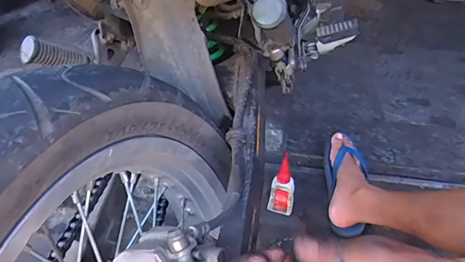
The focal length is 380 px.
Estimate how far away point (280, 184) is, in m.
0.841
